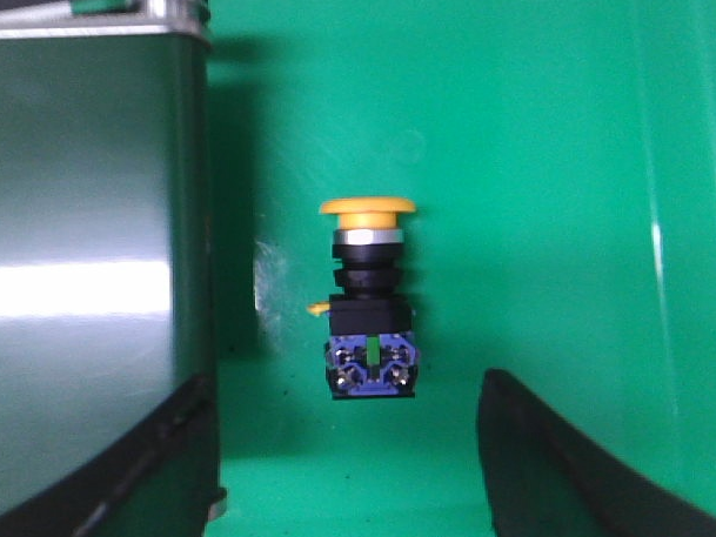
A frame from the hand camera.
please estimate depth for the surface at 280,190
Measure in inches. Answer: Approx. 10.1 inches
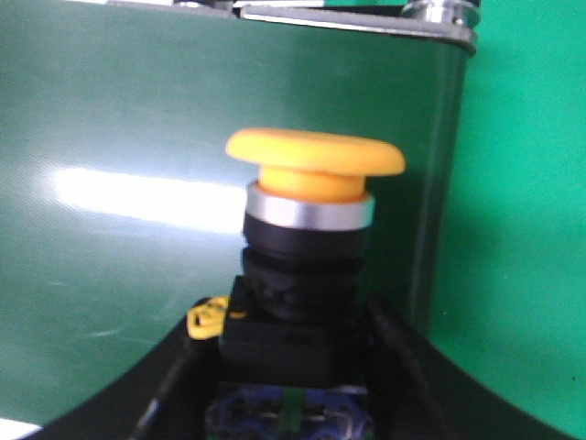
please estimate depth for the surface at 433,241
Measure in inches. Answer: Approx. 5.8 inches
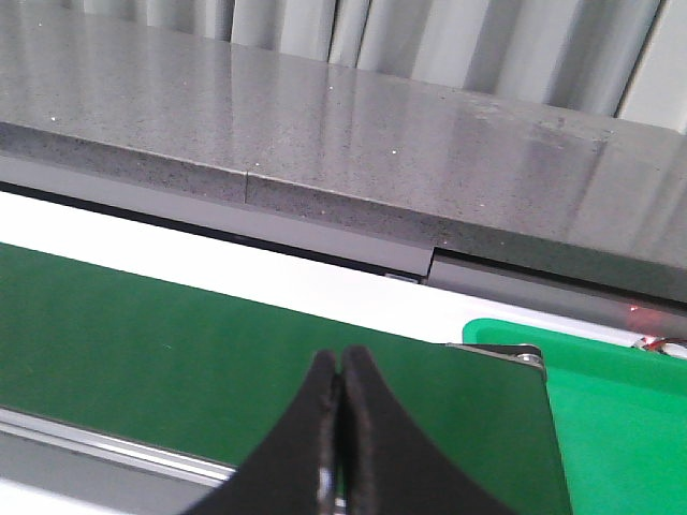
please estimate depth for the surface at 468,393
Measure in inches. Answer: Approx. 14.5 inches
